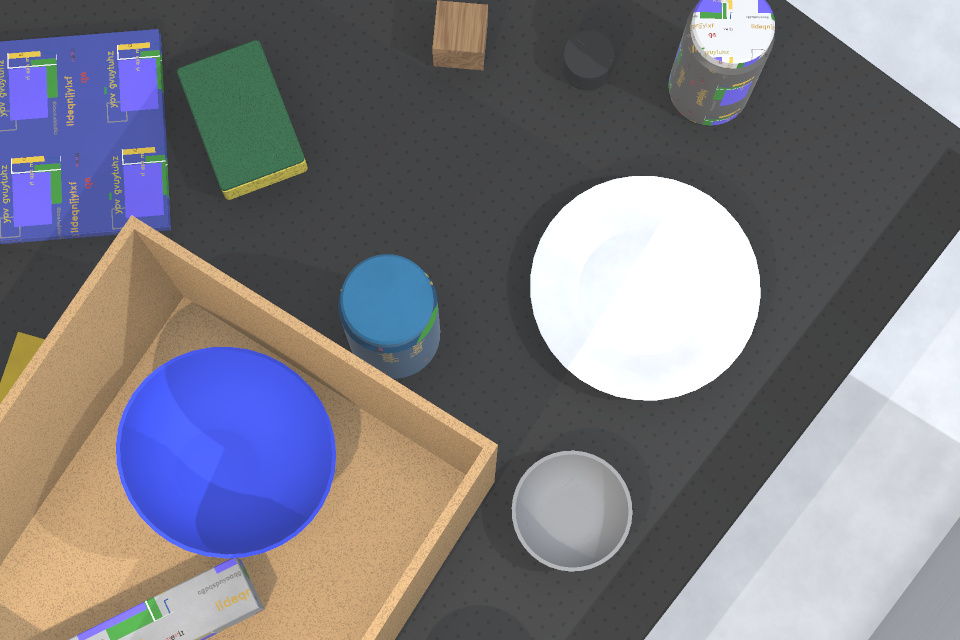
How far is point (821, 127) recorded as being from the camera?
149.2 cm

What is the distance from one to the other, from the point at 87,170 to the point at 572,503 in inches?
18.83

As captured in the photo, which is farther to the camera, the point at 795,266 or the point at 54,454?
the point at 795,266

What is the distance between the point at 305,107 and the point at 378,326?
0.860ft

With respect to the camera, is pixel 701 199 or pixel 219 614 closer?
pixel 219 614

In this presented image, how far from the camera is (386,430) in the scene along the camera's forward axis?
1.436m

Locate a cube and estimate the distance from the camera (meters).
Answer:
(460, 35), 1.463 meters

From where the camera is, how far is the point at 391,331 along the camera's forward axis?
1.317 meters

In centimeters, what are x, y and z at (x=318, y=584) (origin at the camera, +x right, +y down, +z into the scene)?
(-12.7, 20.7, 141.1)

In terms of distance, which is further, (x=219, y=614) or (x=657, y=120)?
(x=657, y=120)

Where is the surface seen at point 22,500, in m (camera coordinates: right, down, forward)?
(-0.348, 0.137, 1.368)

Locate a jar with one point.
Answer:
[720, 58]

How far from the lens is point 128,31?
1495 millimetres

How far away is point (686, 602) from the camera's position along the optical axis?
2195 millimetres

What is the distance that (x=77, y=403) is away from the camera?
1.356 m

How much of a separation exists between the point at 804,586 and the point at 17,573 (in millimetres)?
1102

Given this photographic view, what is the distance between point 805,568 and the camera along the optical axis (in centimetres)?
220.4

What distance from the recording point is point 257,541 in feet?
4.513

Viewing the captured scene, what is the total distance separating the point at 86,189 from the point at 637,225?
1.477 ft
